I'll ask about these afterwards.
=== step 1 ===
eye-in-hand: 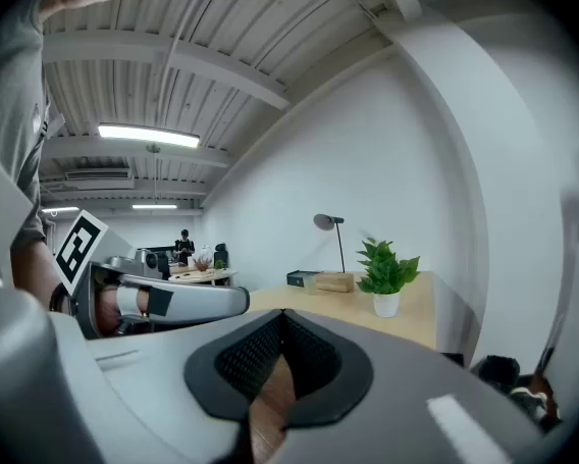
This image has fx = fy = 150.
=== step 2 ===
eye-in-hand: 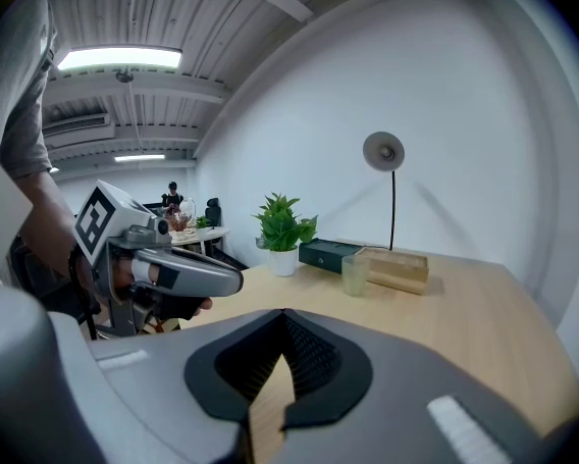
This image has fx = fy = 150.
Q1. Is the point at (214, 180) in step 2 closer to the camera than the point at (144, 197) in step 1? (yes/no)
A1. Yes.

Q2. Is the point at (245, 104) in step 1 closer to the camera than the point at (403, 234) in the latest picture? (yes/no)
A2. No.

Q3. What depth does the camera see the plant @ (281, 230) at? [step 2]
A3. Around 0.49m.

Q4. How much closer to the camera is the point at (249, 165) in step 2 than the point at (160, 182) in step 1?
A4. 1.31m.

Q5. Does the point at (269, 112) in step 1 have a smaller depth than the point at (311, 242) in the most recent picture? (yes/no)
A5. No.

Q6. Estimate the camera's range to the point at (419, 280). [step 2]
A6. Around 0.33m.

